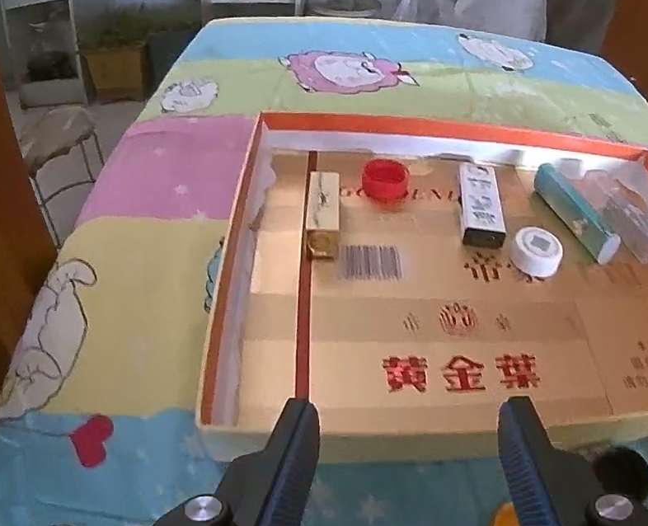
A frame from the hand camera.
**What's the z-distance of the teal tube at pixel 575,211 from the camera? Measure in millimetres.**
Approximately 294 millimetres.

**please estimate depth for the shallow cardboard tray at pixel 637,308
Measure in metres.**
Somewhere near 0.257 metres.

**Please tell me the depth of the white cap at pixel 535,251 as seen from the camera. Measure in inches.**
About 10.5 inches.

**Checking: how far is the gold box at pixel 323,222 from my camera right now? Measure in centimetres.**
About 26.8 centimetres from the camera.

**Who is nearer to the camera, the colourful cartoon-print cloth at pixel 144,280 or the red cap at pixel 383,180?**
The colourful cartoon-print cloth is closer.

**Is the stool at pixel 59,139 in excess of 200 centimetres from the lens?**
No.

